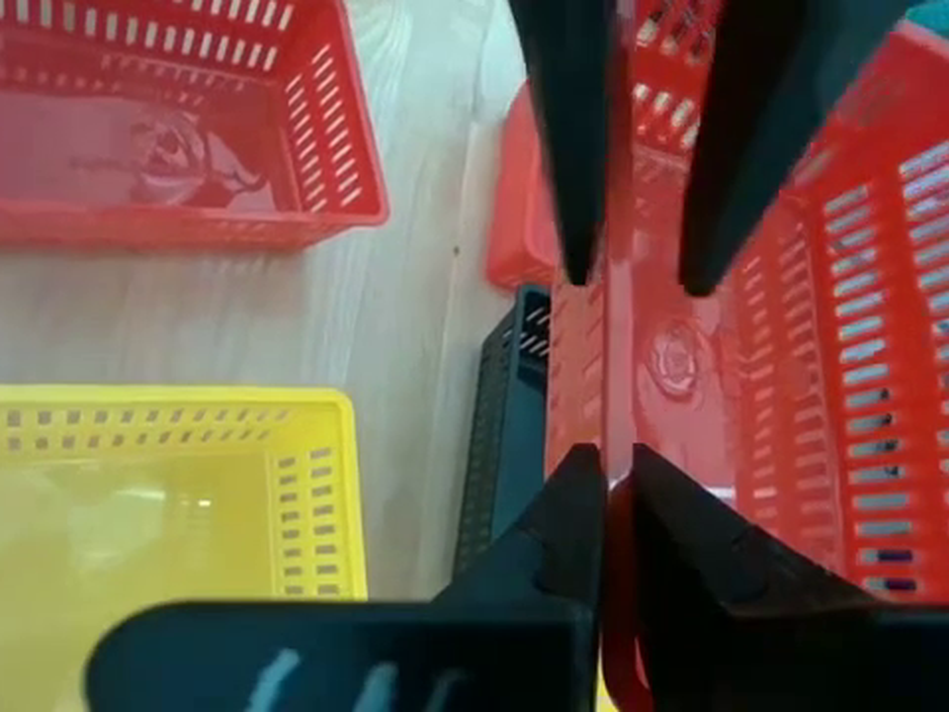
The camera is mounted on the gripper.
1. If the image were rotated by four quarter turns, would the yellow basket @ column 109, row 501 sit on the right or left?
left
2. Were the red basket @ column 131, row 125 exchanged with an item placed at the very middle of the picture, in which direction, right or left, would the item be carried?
left
